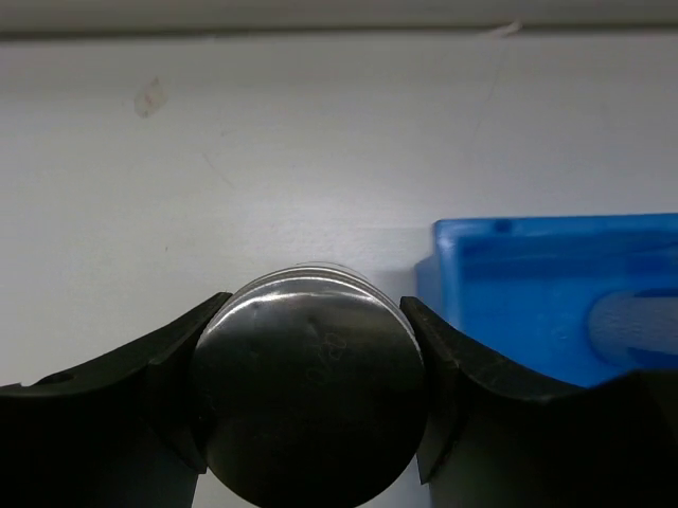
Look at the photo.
What's the range from the camera to the blue bin at (530, 280), in mm? Answer in JSON. Answer: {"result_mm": 330}
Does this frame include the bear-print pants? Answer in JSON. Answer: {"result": false}
Pixel (492, 113) closer than 100 millimetres to the lens? Answer in JSON. Answer: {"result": false}
